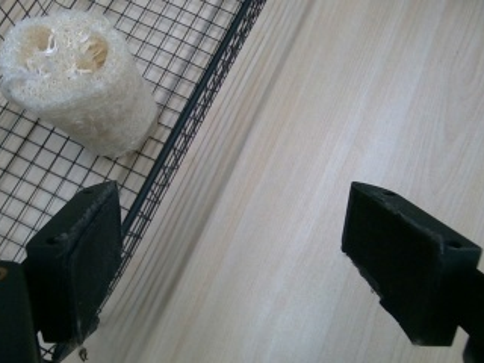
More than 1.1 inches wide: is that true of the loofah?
Yes

